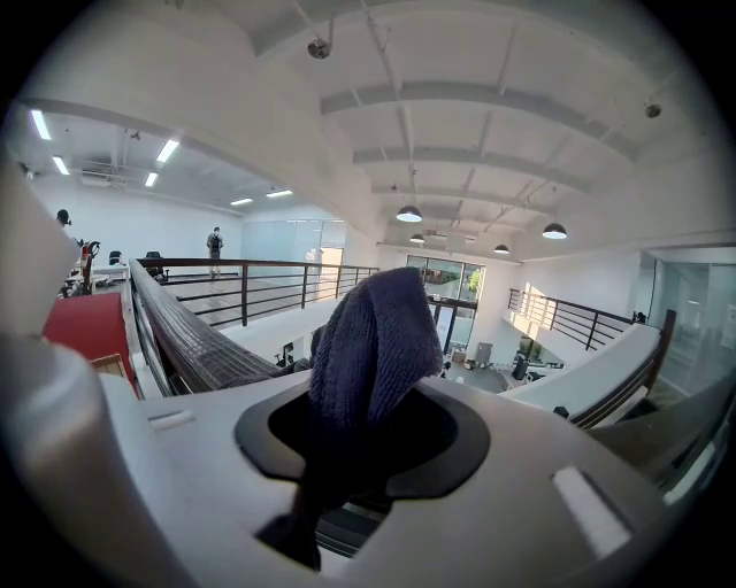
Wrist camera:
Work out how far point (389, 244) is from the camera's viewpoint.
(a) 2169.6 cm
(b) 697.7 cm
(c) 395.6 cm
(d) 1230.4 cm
b
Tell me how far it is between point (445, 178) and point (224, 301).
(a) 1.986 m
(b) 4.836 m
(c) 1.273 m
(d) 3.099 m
b
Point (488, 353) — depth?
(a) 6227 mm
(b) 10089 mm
a
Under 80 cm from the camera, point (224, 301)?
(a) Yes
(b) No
b
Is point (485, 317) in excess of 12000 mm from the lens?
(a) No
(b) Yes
a
